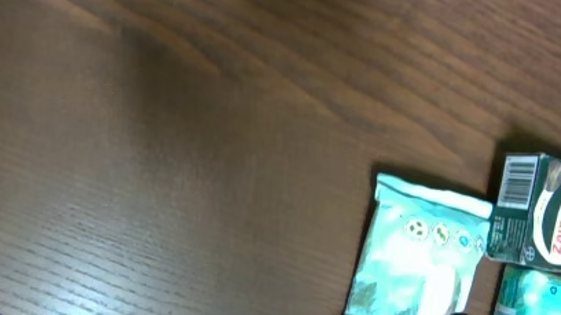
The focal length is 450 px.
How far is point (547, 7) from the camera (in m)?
0.276
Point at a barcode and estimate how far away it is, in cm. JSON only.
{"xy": [521, 165], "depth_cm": 25.8}
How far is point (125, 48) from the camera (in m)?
0.247
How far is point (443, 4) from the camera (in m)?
0.268
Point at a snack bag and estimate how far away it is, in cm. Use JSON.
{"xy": [552, 310], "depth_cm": 25.4}
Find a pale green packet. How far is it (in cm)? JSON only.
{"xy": [429, 229], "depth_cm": 24.4}
